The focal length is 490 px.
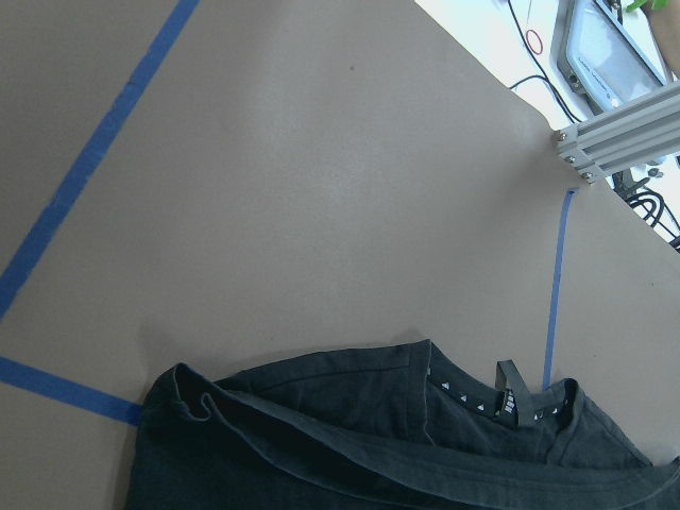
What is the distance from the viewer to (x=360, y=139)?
0.376 metres

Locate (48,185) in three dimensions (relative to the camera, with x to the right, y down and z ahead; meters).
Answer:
(-0.147, -0.037, 0.248)

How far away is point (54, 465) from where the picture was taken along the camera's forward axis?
22.6 cm

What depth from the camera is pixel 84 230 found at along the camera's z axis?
0.832 ft

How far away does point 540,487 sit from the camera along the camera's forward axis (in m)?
0.399

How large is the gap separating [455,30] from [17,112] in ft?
1.877

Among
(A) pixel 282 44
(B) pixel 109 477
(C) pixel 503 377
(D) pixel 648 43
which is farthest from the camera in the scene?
(D) pixel 648 43

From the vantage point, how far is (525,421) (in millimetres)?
399

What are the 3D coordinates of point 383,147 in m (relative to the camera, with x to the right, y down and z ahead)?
(0.033, -0.087, 0.387)

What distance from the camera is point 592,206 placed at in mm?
551

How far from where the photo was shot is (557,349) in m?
0.458

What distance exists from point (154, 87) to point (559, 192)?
40.8 centimetres

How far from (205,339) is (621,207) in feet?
1.727

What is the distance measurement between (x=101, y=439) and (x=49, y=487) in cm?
2.8

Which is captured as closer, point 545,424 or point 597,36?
point 545,424

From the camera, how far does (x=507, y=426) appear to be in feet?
1.294

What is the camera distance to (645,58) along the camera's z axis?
0.942m

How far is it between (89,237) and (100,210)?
15 millimetres

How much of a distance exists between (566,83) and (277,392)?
742 millimetres

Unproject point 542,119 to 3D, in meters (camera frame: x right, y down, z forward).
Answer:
(0.216, -0.148, 0.528)

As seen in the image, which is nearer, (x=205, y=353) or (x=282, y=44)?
(x=205, y=353)

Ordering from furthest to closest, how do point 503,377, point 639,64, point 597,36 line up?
point 639,64, point 597,36, point 503,377

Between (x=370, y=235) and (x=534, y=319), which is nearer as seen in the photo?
(x=370, y=235)
